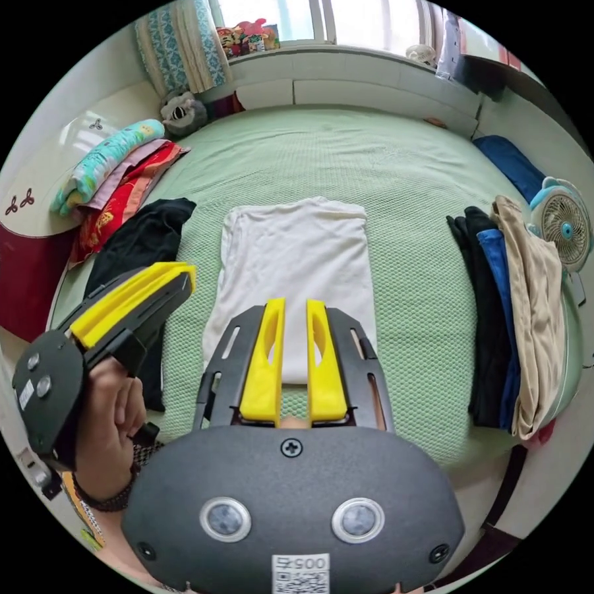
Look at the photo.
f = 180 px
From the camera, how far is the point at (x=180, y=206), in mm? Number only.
335
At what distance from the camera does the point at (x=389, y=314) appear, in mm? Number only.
274
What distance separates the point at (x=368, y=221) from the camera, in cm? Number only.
35.2
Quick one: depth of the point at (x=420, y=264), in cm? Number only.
29.8
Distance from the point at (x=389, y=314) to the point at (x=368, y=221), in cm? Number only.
20.1
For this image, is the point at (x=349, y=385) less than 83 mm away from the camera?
Yes.
